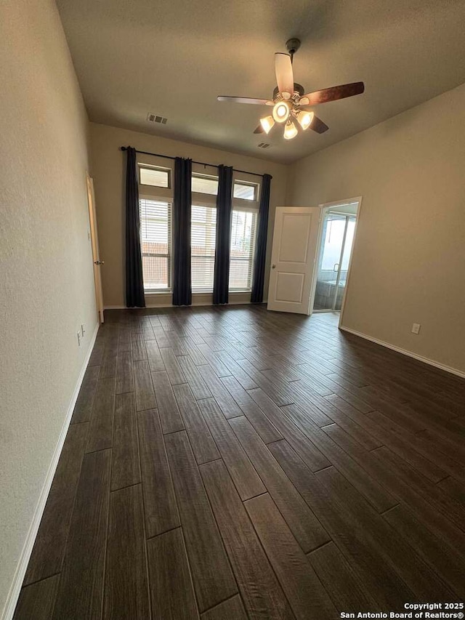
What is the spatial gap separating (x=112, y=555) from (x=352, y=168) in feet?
16.3

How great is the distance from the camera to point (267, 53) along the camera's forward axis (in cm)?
234

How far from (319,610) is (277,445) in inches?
30.6

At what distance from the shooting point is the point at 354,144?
3.86 metres

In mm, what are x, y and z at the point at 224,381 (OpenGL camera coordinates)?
(-81, -689, -2406)

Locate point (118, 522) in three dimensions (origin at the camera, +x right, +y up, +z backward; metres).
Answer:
(-0.53, -0.98, -1.15)

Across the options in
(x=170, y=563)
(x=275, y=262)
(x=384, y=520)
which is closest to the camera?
(x=170, y=563)

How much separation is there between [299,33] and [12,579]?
12.4ft

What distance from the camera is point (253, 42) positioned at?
2.23 m

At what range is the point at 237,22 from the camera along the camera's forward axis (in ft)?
6.72

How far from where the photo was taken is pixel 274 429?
1.81 meters

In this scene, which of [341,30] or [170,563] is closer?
[170,563]

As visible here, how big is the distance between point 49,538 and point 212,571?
0.72 meters

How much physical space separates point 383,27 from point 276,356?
3102 millimetres

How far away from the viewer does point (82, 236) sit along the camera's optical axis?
2777mm

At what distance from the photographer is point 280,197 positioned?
557 cm

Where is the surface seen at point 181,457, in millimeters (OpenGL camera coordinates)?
(-315, -908, -1530)

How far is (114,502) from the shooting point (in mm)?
1239

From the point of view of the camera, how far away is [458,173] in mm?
2717

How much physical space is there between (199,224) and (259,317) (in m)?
2.21

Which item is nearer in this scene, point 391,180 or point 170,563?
point 170,563

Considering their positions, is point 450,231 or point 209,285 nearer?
point 450,231

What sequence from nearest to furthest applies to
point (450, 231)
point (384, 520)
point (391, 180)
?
1. point (384, 520)
2. point (450, 231)
3. point (391, 180)
